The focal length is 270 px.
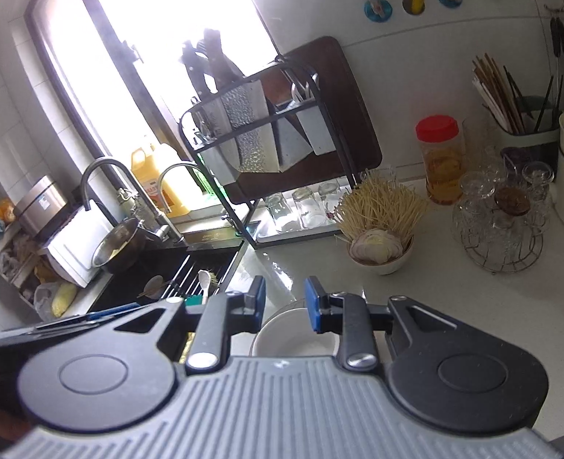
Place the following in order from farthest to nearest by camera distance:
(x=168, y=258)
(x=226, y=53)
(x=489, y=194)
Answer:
(x=168, y=258), (x=226, y=53), (x=489, y=194)

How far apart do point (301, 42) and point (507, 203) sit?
489 millimetres

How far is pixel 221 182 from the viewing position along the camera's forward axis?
582 mm

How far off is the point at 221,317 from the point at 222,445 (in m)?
0.047

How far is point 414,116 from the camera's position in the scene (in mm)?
500

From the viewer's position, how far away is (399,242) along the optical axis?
384mm

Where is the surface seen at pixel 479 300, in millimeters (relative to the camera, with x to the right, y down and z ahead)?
(304, 115, 328)

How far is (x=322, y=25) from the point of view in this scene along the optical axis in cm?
43.1

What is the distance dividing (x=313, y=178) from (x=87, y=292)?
1106 millimetres

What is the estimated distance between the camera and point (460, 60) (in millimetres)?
377

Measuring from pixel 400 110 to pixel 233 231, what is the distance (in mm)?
570

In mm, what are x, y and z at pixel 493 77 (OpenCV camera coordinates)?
(377, -263, 312)

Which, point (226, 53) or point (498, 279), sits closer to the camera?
point (498, 279)

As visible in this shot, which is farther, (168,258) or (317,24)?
(168,258)

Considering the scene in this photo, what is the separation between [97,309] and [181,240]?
1.594 ft

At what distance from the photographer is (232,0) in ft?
1.601

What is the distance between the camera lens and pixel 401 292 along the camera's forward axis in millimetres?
416

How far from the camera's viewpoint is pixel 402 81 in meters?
0.459

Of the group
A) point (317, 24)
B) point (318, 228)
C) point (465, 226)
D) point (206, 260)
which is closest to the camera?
point (465, 226)

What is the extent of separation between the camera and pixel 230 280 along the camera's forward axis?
2.100 feet

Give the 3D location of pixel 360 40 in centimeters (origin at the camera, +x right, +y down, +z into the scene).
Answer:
(15.9, -37.6, 43.0)

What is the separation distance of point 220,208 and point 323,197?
42.0cm

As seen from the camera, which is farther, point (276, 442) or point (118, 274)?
point (118, 274)
